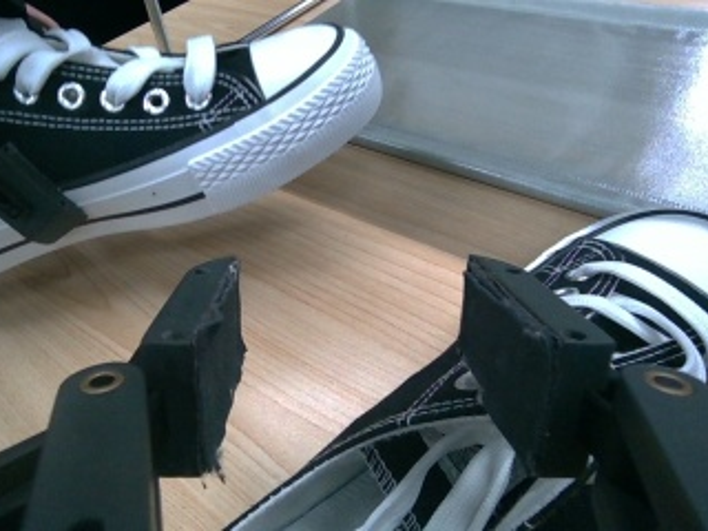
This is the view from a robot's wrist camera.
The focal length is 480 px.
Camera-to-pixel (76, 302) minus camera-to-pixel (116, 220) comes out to 5.1cm.
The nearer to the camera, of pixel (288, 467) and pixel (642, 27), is pixel (288, 467).
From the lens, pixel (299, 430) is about 19.5cm away.
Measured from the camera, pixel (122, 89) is 17.7cm away.
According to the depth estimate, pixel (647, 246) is 18.8cm from the camera.
